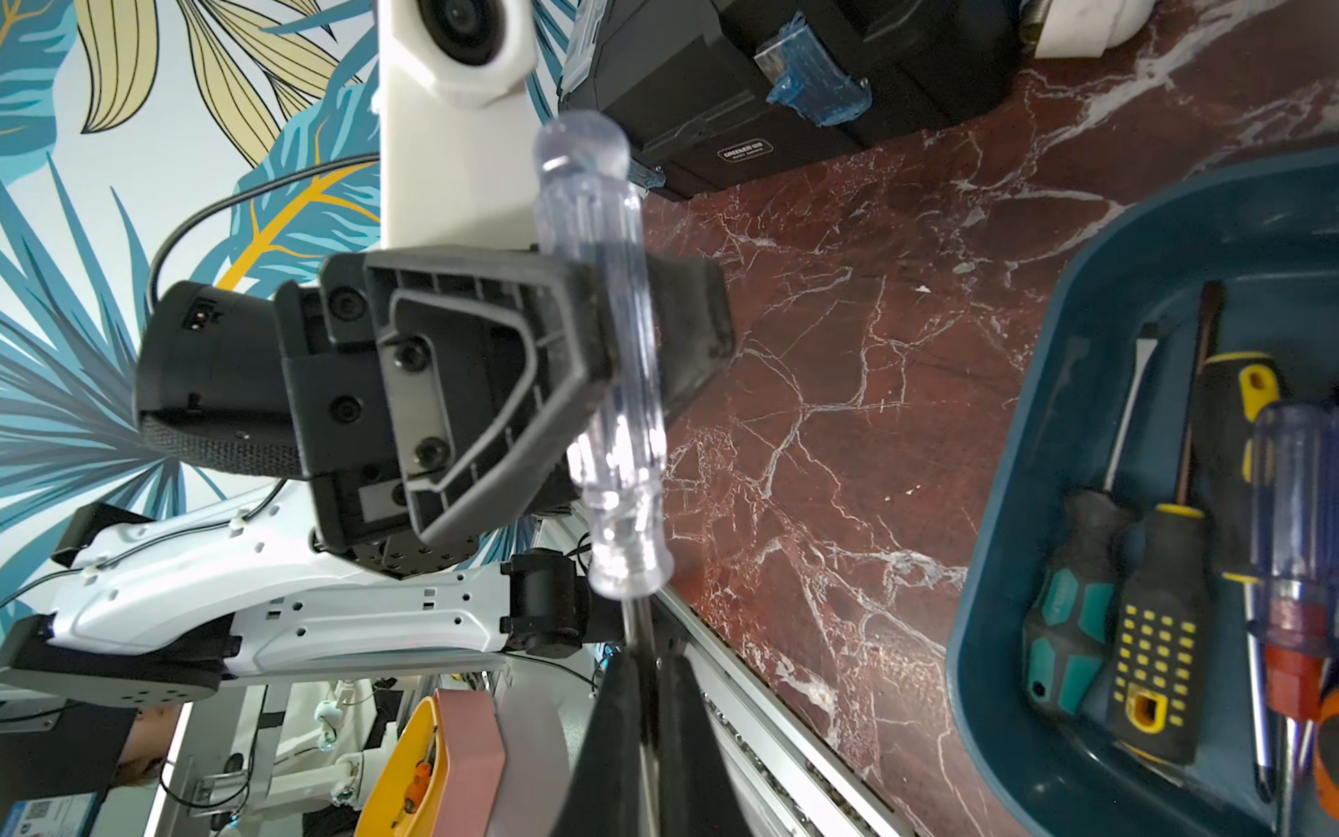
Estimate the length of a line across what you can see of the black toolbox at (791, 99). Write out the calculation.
Physical span ≈ 38.5 cm
Endpoints: (560, 99), (1001, 99)
Span in the image = 1001 − 560 = 441 px
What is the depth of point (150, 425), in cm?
15.0
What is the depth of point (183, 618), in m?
0.27
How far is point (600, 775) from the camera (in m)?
0.07
